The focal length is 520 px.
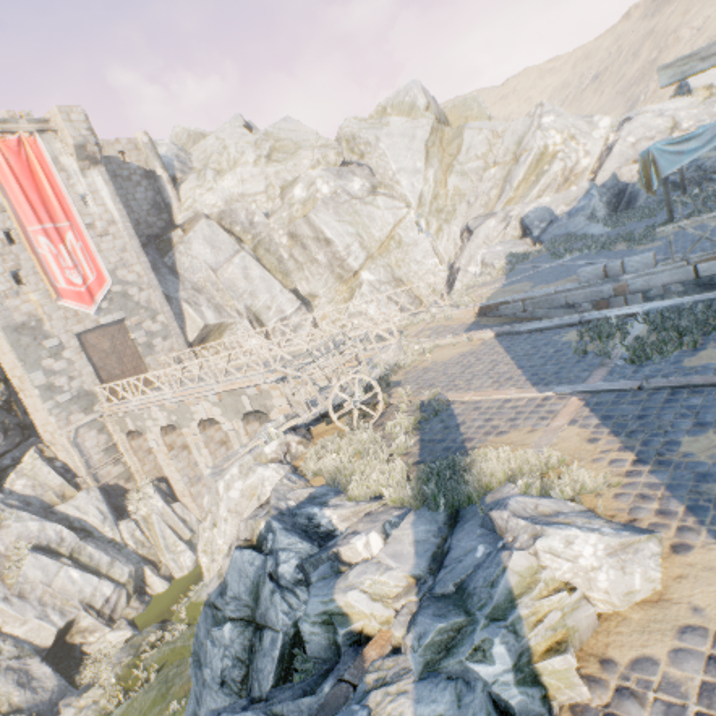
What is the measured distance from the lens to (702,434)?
20.7 feet

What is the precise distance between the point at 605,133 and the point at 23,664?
38925mm

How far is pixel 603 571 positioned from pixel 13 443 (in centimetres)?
2772

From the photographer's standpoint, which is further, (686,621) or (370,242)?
(370,242)

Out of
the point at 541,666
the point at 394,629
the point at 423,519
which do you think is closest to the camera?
the point at 541,666

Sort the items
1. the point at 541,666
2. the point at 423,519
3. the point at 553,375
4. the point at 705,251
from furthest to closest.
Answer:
the point at 705,251 > the point at 553,375 > the point at 423,519 > the point at 541,666

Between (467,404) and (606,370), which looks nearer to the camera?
(606,370)

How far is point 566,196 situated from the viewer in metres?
29.9

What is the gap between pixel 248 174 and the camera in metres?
37.8

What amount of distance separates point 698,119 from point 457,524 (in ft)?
109

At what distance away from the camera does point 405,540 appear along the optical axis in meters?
5.84

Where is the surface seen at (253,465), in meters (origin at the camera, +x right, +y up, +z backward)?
(-1.93, -2.04, -9.50)

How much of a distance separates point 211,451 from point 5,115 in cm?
1895

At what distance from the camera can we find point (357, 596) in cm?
508

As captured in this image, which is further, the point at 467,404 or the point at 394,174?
the point at 394,174

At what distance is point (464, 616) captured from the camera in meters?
4.03

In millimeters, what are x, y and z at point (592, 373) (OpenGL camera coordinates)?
(4263, -319, -9350)

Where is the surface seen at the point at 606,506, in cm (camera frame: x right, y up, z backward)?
(279, -167, -561)

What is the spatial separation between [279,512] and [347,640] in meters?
2.73

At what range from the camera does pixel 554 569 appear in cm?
431

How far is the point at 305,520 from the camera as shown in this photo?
23.8 feet

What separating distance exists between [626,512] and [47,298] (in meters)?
27.9

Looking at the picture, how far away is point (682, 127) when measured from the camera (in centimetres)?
2976
